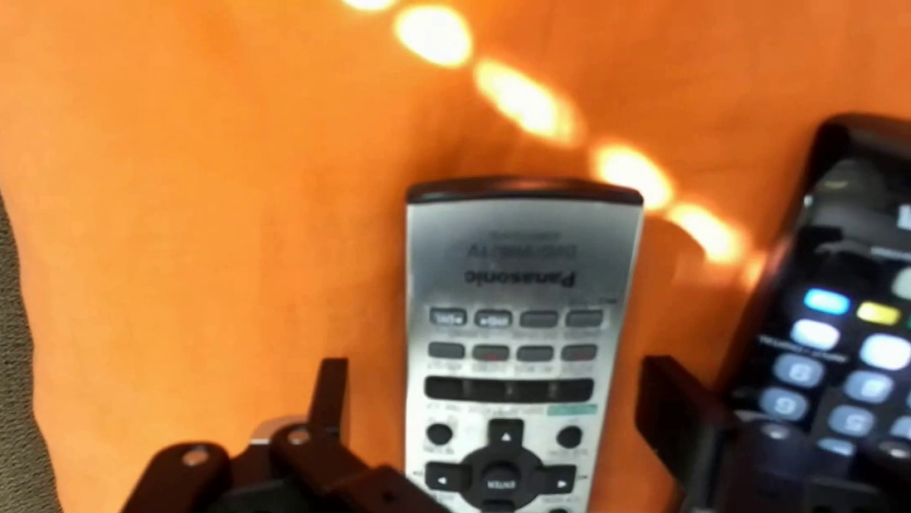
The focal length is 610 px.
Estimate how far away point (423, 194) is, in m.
0.128
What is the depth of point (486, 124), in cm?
13.9
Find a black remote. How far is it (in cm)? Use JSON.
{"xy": [831, 331], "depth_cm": 14.0}
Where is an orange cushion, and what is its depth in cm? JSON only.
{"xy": [197, 274], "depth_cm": 15.8}
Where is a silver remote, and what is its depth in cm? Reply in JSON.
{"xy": [517, 331], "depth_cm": 13.7}
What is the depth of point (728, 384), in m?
0.153
